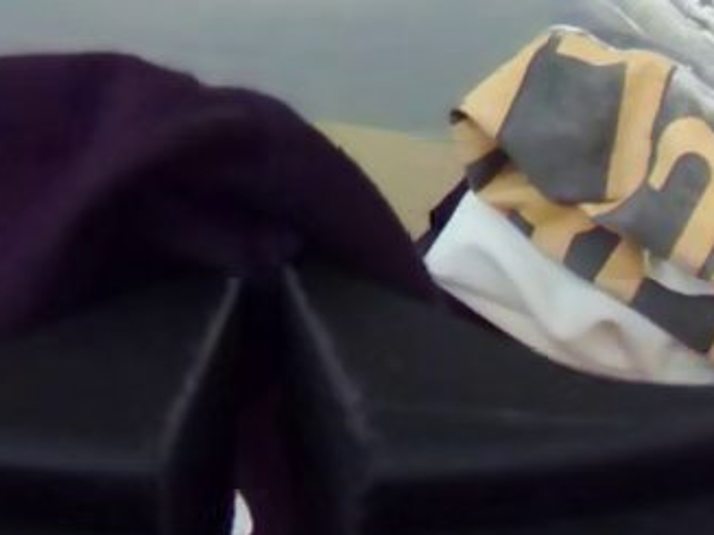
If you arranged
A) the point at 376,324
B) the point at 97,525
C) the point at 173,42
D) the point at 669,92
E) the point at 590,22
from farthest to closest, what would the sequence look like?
the point at 173,42
the point at 590,22
the point at 669,92
the point at 376,324
the point at 97,525

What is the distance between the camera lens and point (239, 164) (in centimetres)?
10.4

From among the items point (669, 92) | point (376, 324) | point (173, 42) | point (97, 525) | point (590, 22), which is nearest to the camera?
point (97, 525)

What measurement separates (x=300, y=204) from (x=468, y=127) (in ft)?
0.55

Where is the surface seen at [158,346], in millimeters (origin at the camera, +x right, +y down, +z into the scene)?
(-18, 8, 67)

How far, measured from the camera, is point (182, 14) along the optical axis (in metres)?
0.57

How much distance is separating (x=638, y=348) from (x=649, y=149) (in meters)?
0.07

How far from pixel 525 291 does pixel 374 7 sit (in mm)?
337

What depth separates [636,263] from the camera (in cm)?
26.1

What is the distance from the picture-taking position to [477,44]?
21.91 inches

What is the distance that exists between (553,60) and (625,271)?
0.08m

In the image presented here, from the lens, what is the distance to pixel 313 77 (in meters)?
0.60

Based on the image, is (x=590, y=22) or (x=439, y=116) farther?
(x=439, y=116)

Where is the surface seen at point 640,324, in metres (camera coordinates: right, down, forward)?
(0.103, 0.025, 0.261)

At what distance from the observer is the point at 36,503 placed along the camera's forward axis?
0.04 metres

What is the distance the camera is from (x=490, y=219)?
28.8 cm

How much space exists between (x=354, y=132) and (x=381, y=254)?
38.6 cm

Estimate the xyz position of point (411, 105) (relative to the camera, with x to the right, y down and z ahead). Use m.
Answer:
(0.046, -0.132, 0.608)

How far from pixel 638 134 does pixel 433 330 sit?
194mm

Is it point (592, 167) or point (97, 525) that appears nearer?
point (97, 525)

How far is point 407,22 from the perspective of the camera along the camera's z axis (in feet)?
1.80

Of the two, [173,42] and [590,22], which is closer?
[590,22]

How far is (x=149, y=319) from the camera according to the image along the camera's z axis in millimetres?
76
